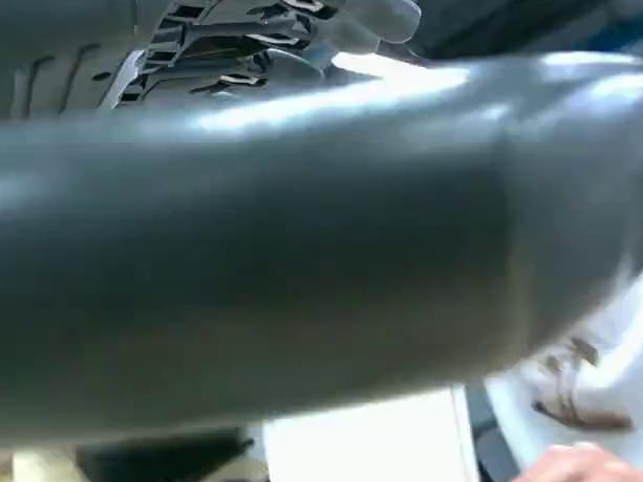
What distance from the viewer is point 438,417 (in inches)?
15.53

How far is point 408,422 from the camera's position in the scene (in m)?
0.37

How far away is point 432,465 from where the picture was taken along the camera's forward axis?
1.260 ft

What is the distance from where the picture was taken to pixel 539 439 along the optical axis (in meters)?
0.68

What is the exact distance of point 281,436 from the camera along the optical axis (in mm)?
309

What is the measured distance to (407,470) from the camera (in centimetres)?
36.7
